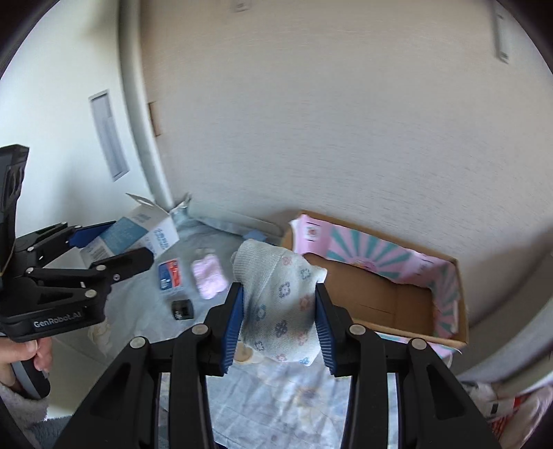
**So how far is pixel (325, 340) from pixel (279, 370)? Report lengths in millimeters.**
about 257 mm

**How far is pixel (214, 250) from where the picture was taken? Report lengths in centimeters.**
about 45.3 cm

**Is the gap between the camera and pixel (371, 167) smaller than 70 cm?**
yes

